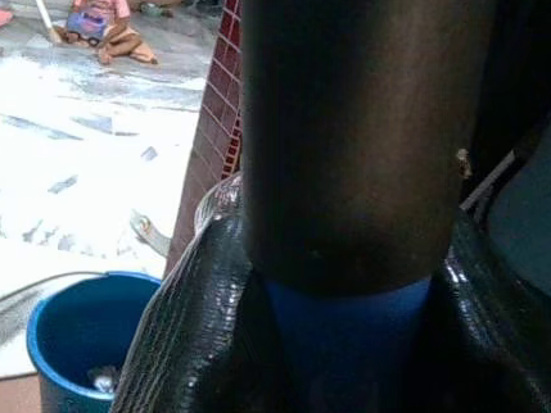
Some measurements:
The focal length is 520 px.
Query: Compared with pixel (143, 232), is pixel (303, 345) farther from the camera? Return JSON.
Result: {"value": false}
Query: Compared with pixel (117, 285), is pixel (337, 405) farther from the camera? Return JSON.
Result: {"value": false}
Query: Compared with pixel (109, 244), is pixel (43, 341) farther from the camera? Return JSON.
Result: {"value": false}
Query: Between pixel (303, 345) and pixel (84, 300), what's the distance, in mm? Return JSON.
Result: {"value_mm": 945}
